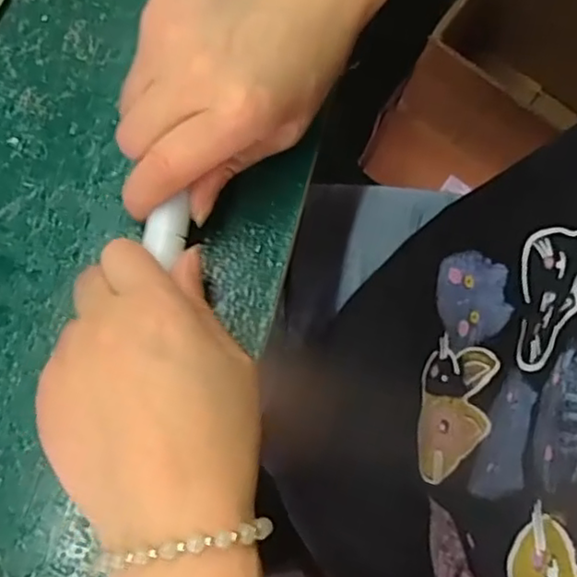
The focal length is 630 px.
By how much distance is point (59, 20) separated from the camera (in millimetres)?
294

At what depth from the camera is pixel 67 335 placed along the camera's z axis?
21.8 centimetres

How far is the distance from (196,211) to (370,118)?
1033 millimetres

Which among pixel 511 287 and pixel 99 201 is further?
pixel 511 287

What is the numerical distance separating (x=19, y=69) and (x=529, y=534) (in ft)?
1.02

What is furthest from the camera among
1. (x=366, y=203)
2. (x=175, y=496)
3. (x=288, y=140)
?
(x=366, y=203)

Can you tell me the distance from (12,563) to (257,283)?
15.1cm

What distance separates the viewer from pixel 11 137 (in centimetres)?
28.0

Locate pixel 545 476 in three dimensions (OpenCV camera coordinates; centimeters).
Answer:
(10.8, 8.0, 28.5)

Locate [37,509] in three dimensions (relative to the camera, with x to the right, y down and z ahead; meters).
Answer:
(-0.102, 0.090, 0.250)

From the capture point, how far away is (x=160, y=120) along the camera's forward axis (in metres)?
0.23

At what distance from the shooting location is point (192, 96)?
22.1 centimetres

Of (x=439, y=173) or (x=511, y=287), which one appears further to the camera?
(x=439, y=173)

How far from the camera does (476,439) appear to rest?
368mm

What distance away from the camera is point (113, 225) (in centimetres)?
27.5

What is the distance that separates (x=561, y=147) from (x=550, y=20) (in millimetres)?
742

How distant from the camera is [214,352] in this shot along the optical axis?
0.21 m

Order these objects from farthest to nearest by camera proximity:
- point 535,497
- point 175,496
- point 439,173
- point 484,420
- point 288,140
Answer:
point 439,173
point 484,420
point 535,497
point 288,140
point 175,496

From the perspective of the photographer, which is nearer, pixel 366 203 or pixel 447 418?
pixel 447 418

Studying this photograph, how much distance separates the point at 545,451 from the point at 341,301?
0.22 m

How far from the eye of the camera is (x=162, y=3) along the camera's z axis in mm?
220

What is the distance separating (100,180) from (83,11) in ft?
0.29

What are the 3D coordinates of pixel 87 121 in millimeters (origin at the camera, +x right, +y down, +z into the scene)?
(-95, -79, 285)
